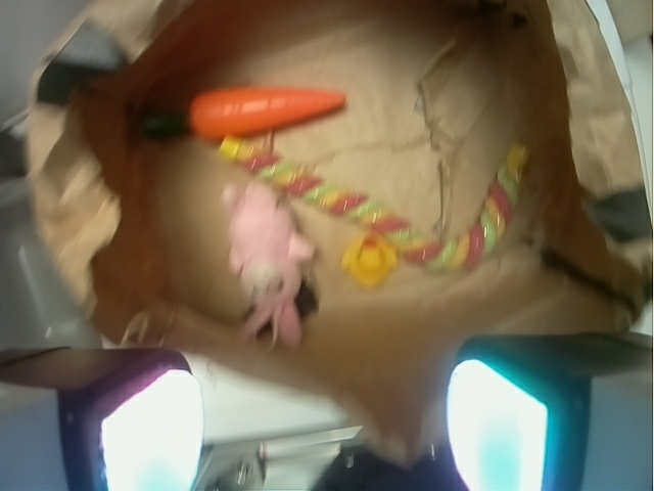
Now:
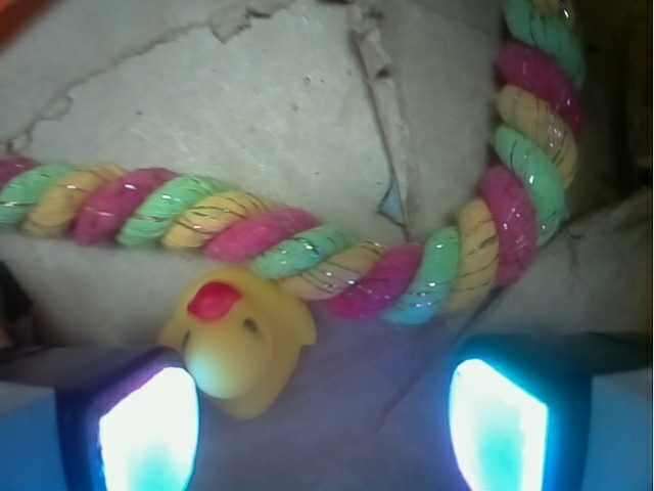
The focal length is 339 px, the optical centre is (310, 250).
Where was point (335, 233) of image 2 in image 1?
[416, 231]
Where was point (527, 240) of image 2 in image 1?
[479, 250]
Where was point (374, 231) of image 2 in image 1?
[429, 234]
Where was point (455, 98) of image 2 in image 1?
[472, 195]
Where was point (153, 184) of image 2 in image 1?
[363, 199]
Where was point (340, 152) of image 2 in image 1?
[425, 203]
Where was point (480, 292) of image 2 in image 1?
[459, 264]
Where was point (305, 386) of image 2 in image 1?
[387, 283]
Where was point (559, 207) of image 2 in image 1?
[493, 242]
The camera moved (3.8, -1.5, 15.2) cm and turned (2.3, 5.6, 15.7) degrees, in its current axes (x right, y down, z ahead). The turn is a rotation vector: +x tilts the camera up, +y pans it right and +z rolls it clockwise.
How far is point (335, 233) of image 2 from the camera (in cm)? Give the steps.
Match in image 1: (416, 231)
Lens distortion: small
Without the rotation = (416, 231) rotated by (-2.3, -5.6, -15.7) degrees = (374, 222)
Disparity in x = 374 - 335 = 39 px
Pixels from centre = 374 - 310 = 64 px
Depth = (focal length * move right - pixels from centre * move ahead) / disparity = (339 * 3.8 - 64 * 15.2) / 39 = (1288.2 - 972.8) / 39 = 315.4 / 39 = 8.1 cm
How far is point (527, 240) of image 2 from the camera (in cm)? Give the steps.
Match in image 1: (479, 250)
Lens distortion: too large to triangulate
Estimated depth: about 6.9 cm
